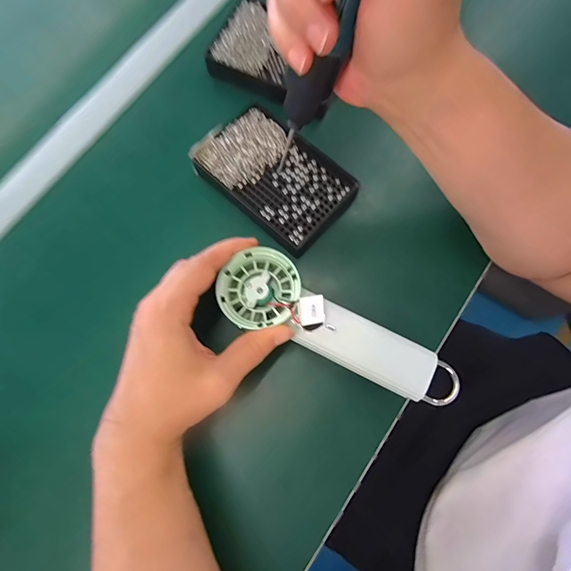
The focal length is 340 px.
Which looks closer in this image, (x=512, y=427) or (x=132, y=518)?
(x=132, y=518)

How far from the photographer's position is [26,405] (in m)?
0.36

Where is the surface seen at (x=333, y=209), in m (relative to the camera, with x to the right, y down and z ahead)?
(0.045, -0.071, 0.320)

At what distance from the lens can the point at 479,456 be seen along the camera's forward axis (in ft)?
1.09

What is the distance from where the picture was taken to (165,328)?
21.3cm

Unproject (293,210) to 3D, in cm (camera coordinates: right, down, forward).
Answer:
(0.7, -7.0, 31.8)

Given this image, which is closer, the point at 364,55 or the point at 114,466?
the point at 364,55

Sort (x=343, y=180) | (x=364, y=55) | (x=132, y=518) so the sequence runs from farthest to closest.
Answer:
1. (x=343, y=180)
2. (x=132, y=518)
3. (x=364, y=55)

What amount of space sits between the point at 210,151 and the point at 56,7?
3.774ft

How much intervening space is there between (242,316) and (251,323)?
0.038 feet

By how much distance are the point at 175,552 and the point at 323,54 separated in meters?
0.30

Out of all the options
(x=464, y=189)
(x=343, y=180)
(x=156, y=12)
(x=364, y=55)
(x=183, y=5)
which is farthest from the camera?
(x=156, y=12)

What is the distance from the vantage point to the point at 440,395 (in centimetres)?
25.8

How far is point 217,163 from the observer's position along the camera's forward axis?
325 mm

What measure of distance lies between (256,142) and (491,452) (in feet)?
1.22

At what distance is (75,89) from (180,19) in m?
0.94

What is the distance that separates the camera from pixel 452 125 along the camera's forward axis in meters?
0.20

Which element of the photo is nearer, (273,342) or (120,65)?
(273,342)

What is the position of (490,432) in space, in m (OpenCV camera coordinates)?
(0.221, 0.159, 0.370)

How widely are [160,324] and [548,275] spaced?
305 millimetres

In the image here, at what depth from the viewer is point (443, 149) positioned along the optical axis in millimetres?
217

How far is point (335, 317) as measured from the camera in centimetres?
26.6

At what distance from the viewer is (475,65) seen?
0.612ft
